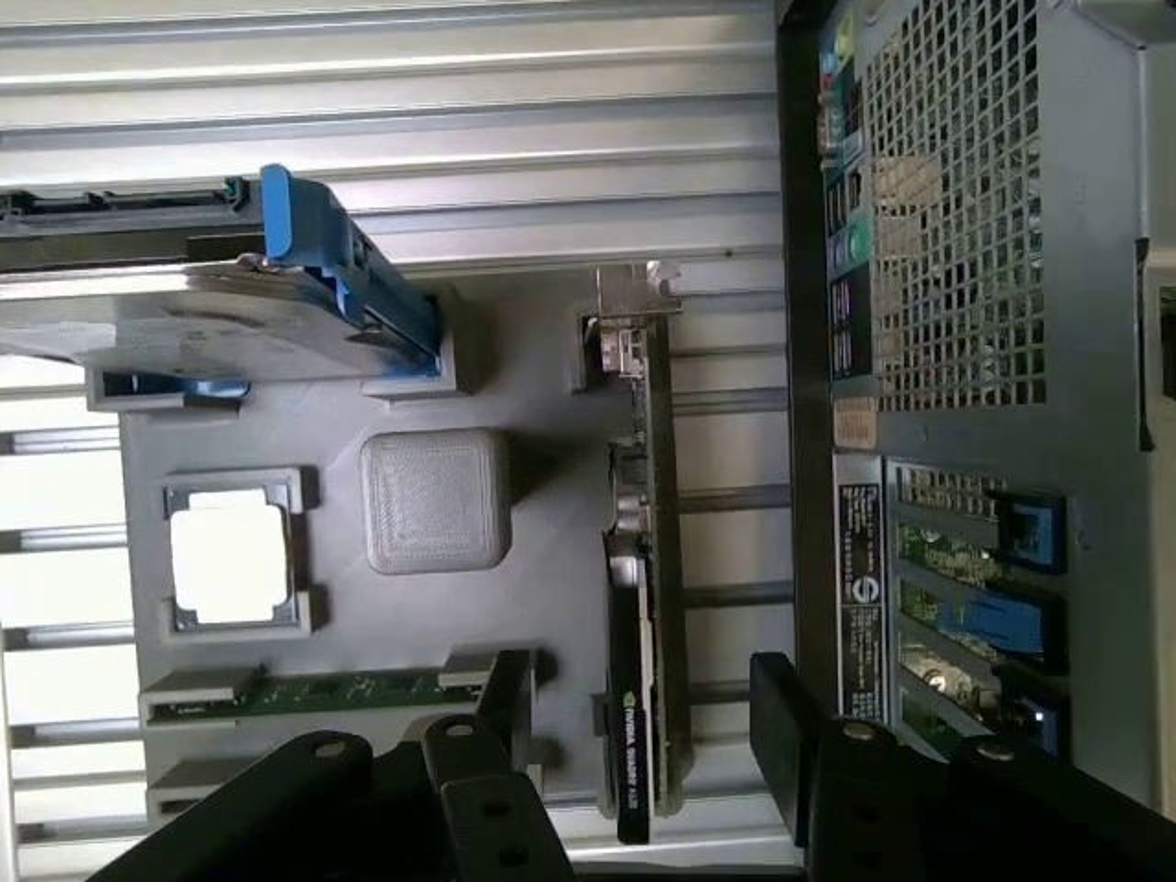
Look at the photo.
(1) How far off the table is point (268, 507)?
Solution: Around 2.4 centimeters
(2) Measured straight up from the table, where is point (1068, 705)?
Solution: Around 14.8 centimeters
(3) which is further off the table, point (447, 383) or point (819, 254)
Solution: Point (447, 383)
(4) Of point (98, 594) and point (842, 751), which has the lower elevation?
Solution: Point (98, 594)
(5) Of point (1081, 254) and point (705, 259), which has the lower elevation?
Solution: Point (705, 259)
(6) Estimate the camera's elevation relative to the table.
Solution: Around 28.9 centimeters
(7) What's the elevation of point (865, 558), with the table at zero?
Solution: Around 1.7 centimeters
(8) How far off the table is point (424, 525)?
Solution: Around 14.5 centimeters
